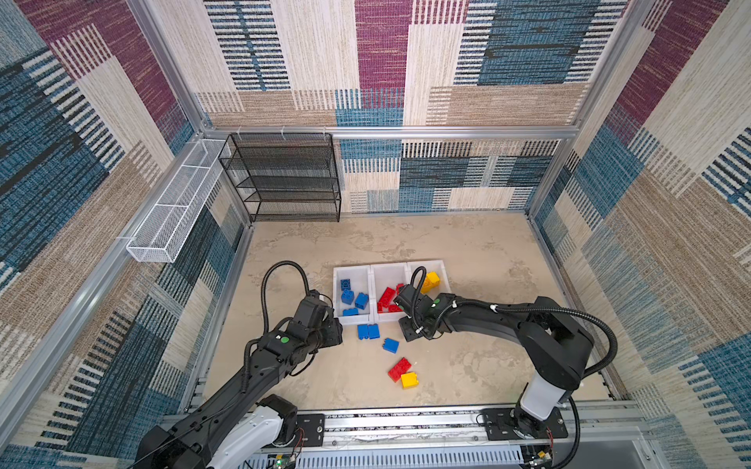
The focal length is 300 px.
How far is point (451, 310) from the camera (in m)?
0.619
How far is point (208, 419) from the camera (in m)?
0.441
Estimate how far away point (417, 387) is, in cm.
81.5
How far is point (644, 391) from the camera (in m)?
0.758
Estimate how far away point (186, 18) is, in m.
0.728
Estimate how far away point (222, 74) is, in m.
0.826
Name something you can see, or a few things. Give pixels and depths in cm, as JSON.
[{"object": "blue lego pair back", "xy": [370, 332], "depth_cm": 90.3}, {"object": "white wire mesh basket", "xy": [167, 226], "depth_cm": 73.7}, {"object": "aluminium front rail", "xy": [616, 429], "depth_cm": 75.5}, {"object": "black wire shelf rack", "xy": [279, 177], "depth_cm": 111.4}, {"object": "yellow lego", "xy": [410, 379], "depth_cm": 80.6}]
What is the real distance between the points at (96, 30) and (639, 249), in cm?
132.3
